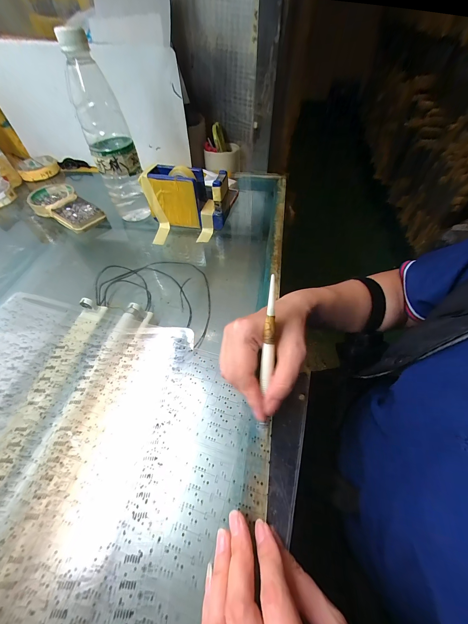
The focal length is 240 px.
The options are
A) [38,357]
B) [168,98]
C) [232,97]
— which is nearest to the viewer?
[38,357]

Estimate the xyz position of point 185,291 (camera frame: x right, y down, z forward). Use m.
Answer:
(-0.113, -0.049, 0.561)

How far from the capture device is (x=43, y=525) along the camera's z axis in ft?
0.612

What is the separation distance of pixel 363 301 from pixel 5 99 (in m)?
0.808

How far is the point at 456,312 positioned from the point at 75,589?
1.188 ft

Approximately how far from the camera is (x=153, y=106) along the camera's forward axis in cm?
46.5

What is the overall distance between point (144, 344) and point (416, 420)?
27.5 centimetres

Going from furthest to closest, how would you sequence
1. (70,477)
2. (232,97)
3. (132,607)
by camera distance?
(232,97) → (70,477) → (132,607)

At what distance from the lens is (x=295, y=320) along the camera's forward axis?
0.758 feet

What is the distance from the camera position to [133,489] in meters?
0.199

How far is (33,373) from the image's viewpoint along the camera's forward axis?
26.4 centimetres

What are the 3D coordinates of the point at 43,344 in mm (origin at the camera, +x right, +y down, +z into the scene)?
(-229, 39, 285)

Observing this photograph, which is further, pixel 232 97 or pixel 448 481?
pixel 232 97

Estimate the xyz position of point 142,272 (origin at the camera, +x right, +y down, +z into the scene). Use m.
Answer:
(-0.229, -0.099, 0.593)

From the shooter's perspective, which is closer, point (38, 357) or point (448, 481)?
point (448, 481)

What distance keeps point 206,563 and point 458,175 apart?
1.478 m

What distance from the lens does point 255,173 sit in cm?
54.5

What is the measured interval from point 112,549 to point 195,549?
6.1cm

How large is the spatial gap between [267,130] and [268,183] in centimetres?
20.7

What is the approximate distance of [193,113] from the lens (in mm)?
555

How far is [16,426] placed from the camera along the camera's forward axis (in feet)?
0.759

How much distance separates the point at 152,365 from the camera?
0.264 m

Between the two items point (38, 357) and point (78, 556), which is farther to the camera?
point (38, 357)
